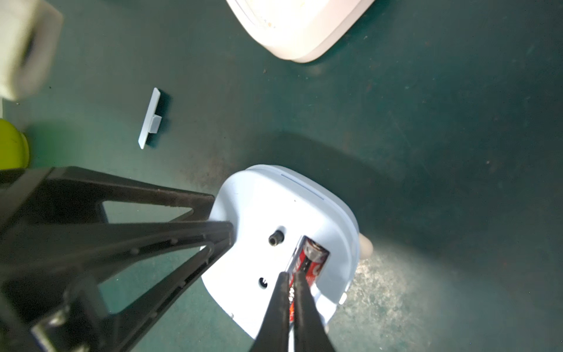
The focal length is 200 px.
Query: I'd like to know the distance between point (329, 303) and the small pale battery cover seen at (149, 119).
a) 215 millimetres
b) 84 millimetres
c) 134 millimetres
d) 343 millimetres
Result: a)
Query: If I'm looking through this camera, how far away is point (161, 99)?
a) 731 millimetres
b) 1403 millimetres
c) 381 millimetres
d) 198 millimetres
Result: d)
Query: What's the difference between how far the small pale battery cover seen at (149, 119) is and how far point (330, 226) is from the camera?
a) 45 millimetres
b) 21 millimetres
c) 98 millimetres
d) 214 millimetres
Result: c)
